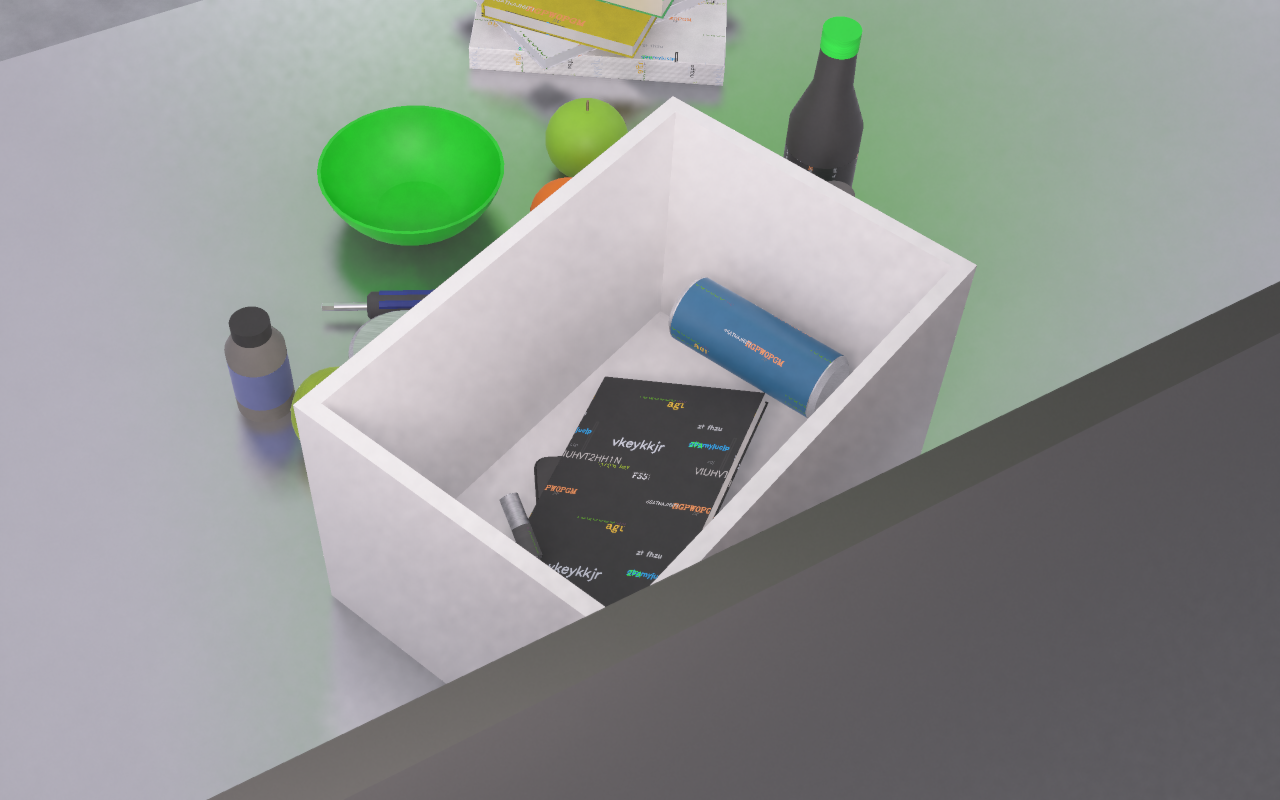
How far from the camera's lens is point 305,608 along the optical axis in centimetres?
114.8

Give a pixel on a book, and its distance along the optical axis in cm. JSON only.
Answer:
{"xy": [641, 481], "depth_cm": 117.2}

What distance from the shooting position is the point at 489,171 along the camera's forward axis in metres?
1.391

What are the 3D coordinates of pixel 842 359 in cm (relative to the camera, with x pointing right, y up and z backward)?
(14.7, 2.9, -116.8)

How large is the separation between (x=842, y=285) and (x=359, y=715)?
45.7 centimetres

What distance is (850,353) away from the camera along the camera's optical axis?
1.209 meters

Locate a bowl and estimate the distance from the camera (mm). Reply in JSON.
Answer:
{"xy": [411, 174], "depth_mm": 1422}

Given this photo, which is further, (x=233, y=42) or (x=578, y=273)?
(x=233, y=42)

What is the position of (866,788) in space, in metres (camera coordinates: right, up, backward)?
(0.106, -0.183, -0.755)

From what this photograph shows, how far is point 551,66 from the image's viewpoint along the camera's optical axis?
1489 mm

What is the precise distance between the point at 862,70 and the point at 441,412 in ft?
2.106

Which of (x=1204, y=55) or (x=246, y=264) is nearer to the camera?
(x=246, y=264)

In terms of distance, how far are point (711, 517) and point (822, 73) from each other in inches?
14.21

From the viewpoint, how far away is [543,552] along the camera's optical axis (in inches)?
45.51

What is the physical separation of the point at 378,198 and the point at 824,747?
84.9 centimetres

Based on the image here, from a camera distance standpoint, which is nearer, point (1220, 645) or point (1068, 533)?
point (1068, 533)

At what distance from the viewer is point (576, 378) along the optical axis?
1.272m

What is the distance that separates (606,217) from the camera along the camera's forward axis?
3.826ft

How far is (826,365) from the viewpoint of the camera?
1.157 m
